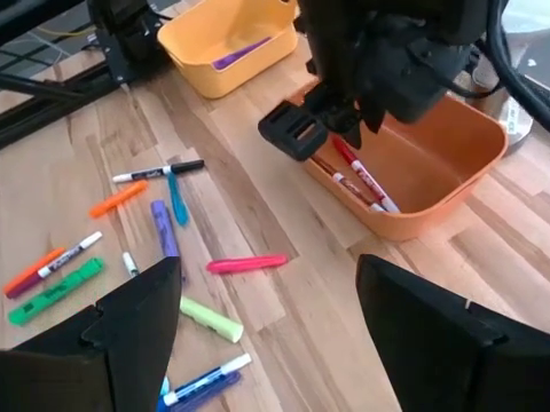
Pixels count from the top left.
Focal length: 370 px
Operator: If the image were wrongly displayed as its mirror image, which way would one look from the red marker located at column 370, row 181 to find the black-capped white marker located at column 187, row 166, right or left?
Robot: Right
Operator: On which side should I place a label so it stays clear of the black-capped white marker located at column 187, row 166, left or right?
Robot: Right
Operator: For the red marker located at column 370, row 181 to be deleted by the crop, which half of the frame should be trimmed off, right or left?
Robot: Right
